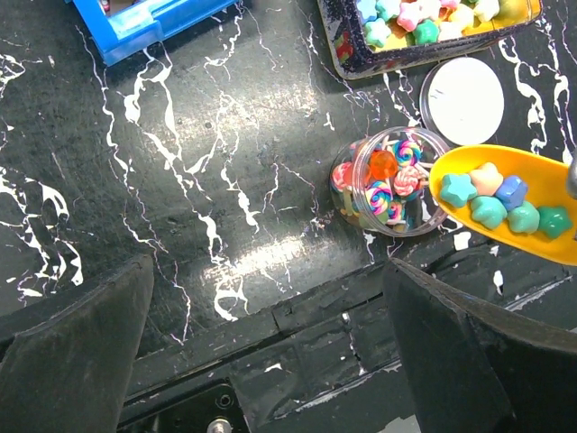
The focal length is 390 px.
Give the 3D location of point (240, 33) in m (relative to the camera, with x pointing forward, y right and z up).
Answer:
(0.313, -0.039, 0.147)

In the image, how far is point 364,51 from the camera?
11.49 inches

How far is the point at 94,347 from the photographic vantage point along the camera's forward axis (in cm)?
9.9

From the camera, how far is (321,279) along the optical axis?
0.34m

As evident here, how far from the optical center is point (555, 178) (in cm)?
25.8

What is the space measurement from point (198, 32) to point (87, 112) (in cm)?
10.5

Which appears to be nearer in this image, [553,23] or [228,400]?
[228,400]

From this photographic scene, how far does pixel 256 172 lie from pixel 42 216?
0.16 meters

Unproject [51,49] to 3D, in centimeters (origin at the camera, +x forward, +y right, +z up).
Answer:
(27.4, -17.2, 12.1)

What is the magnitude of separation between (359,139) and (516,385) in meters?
0.29

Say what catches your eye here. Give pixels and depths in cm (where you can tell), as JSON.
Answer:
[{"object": "orange scoop", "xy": [560, 185]}, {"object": "small clear jar", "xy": [389, 180]}, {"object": "white round lid", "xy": [462, 87], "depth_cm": 36.4}]

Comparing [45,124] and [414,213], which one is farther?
[414,213]

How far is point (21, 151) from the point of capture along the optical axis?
270mm

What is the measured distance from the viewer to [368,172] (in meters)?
0.31

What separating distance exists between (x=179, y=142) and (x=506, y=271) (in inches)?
13.37

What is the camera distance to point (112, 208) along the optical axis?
11.36 inches

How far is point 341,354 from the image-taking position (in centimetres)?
34.9

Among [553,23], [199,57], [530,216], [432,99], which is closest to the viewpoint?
[530,216]
